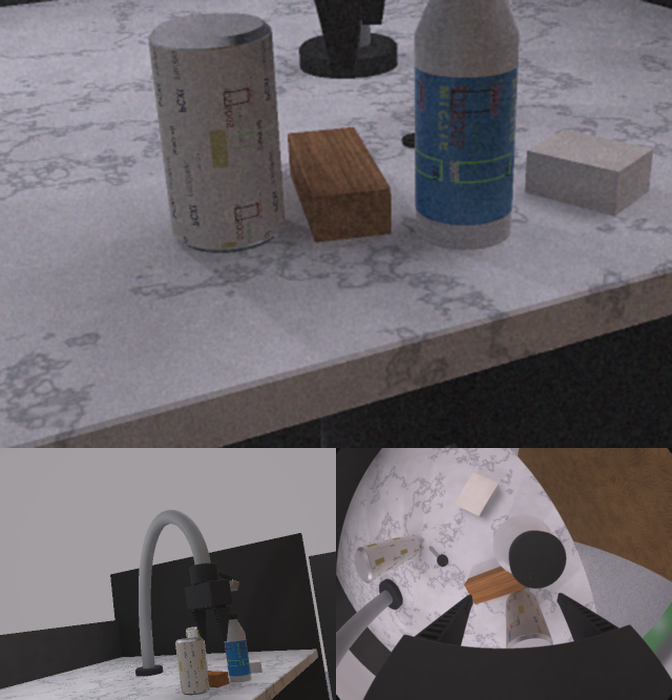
<question>the depth at the can at column 525, row 622 (mm)?</question>
<answer>Estimated at 164mm.</answer>
<question>Checking: how far is the can at column 525, row 622 from pixel column 559, row 455 (mm)?</question>
<answer>Straight line: 724mm.</answer>
<question>please estimate depth for pixel column 402, row 480
Measure in mm.</question>
<answer>Roughly 164mm from the viewpoint.</answer>
<question>Tell me the distance from the viewpoint to pixel column 519, row 623. Measure in mm.</question>
<answer>Somewhere near 166mm.</answer>
<question>Pixel column 474, row 511 is less than 100mm from camera, true?</question>
<answer>No.</answer>
<question>So is the bottle at column 529, row 551 further from the camera than 100mm, would you say?</question>
<answer>No.</answer>
